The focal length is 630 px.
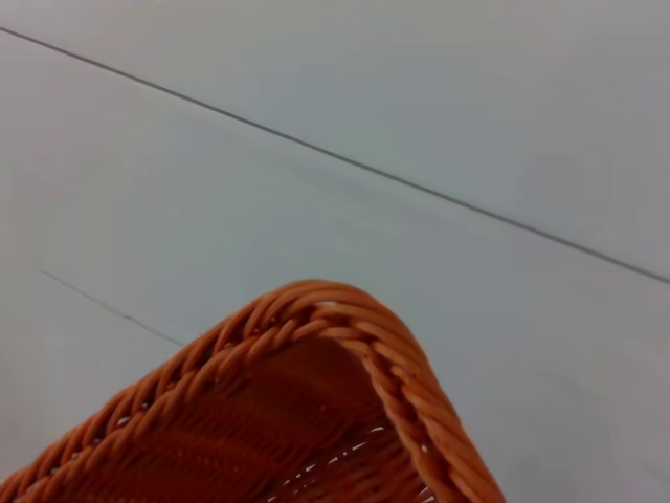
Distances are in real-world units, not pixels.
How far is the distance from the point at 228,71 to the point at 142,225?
0.820ft

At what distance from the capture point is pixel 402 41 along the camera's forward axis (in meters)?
0.548

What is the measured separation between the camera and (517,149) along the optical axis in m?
0.539

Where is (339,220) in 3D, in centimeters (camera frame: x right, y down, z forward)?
(-0.3, -3.4, 65.5)

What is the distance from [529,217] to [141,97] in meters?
0.437

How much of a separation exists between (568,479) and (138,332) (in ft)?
1.899

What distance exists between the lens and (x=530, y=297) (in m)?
0.591

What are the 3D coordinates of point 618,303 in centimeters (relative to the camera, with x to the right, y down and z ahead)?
(24.0, 4.4, 55.6)

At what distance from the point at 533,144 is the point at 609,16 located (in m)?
0.110

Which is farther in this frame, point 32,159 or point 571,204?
point 32,159

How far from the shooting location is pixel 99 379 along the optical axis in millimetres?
983

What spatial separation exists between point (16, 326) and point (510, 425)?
0.792 m

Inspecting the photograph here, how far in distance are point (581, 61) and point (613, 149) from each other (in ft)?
0.241

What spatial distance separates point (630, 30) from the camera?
1.526ft

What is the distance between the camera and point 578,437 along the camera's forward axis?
24.94 inches

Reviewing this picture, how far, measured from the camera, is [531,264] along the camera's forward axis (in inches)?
22.73

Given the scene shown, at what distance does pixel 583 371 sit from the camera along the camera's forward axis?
1.966ft

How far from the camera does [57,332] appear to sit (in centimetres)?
98.1

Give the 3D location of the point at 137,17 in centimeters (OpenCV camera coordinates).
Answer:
(-21.3, -24.6, 66.8)

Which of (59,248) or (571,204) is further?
(59,248)
